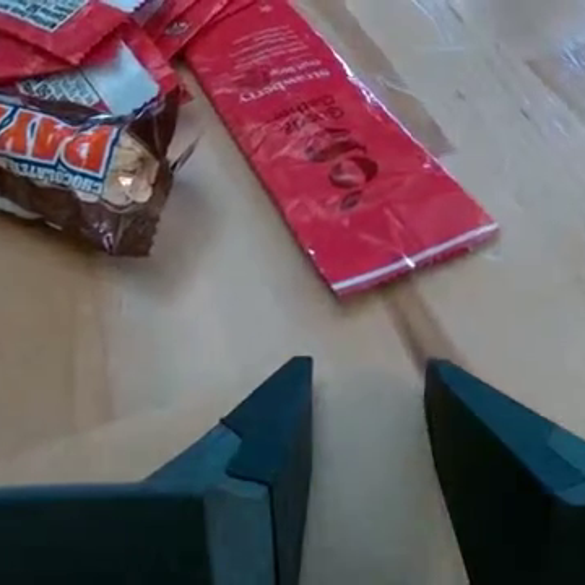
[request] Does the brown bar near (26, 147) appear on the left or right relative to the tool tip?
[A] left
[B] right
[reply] A
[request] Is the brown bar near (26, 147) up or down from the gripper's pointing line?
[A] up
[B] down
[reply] A
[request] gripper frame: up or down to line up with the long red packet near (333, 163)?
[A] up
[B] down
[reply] A
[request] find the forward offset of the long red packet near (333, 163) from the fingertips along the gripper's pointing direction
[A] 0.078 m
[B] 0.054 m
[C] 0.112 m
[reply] B
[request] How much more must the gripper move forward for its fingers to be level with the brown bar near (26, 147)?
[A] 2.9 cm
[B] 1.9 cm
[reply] A
